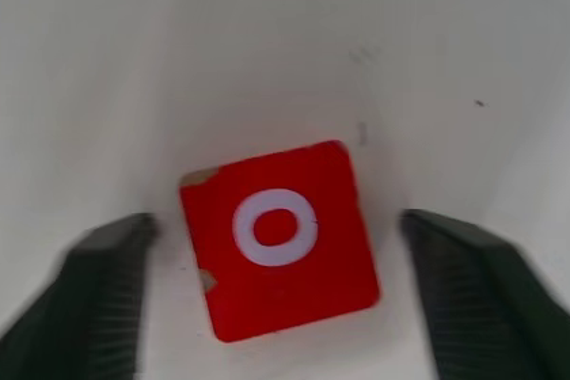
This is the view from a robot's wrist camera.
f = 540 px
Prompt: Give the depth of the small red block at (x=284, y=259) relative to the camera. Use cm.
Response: Approximately 9.9cm.

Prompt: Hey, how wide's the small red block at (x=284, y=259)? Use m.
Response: Somewhere near 0.031m.

